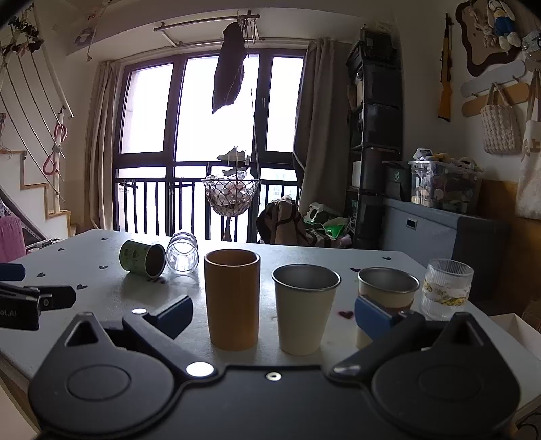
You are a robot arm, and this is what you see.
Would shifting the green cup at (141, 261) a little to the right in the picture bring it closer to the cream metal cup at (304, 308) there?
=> yes
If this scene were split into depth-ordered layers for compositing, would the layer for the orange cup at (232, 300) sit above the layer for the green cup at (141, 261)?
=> yes
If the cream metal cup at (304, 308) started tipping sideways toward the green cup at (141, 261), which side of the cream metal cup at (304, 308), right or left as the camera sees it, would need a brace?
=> left
